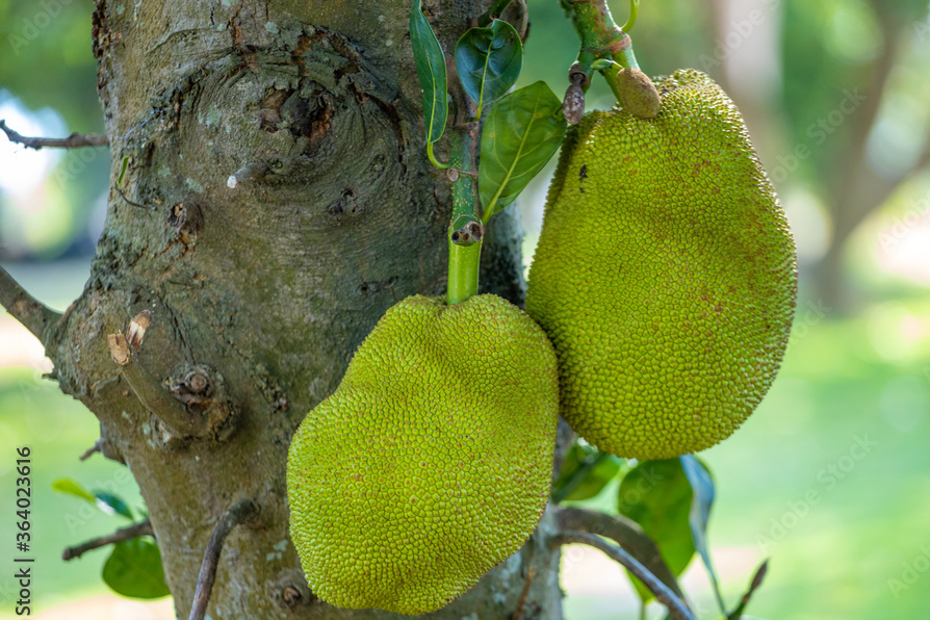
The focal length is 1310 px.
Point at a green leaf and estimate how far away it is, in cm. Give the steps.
Pixel: (702, 516)
Opposite edges: (692, 454), (723, 612)
Size in pixels = sqrt((723 - 692)^2 + (612 - 454)^2) = 161 px
Physical size: about 16.5 cm
Distance = focal length * physical size / size in pixels = 1310 * 16.5 / 161 = 134.3 cm
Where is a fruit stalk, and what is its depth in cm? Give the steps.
Pixel: (463, 216)
Opposite edges: (461, 302), (465, 125)
Size in pixels = sqrt((465 - 461)^2 + (302 - 125)^2) = 177 px
Physical size: about 13.9 cm
Distance = focal length * physical size / size in pixels = 1310 * 13.9 / 177 = 102.9 cm
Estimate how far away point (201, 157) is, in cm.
102.6
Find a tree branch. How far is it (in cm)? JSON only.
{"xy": [634, 548], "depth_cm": 129.8}
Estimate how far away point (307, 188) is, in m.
1.024
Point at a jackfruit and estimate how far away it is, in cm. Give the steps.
Pixel: (664, 273)
Opposite edges: (657, 457), (670, 76)
Size in pixels = sqrt((670 - 657)^2 + (457 - 76)^2) = 381 px
Physical size: about 30.6 cm
Distance = focal length * physical size / size in pixels = 1310 * 30.6 / 381 = 105.2 cm
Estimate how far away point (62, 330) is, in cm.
104.7
